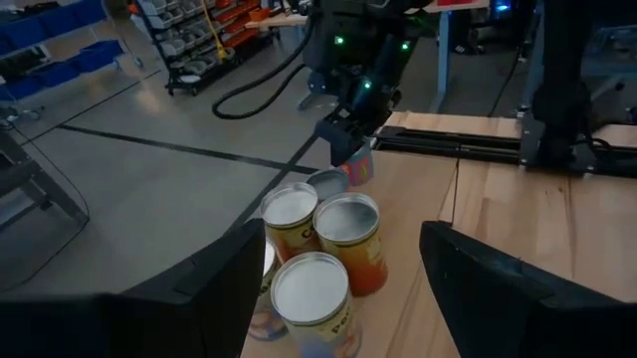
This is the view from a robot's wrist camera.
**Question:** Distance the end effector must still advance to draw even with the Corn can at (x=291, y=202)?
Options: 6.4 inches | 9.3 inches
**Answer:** 9.3 inches

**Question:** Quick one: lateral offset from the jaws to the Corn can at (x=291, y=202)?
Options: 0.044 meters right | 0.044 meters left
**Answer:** 0.044 meters left

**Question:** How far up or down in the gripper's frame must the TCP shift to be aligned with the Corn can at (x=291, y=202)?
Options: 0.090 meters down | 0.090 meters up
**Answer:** 0.090 meters down

